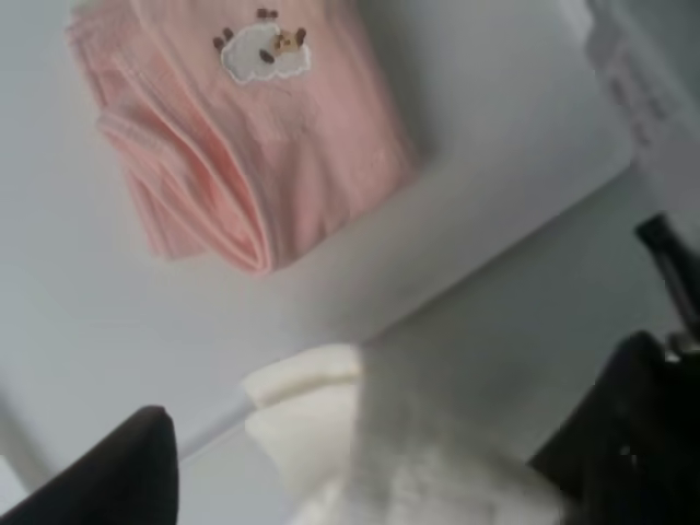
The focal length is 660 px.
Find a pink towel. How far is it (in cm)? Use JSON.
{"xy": [235, 142], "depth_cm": 26.2}
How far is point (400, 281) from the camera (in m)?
0.349
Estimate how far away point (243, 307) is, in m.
0.331
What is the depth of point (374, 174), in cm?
30.7
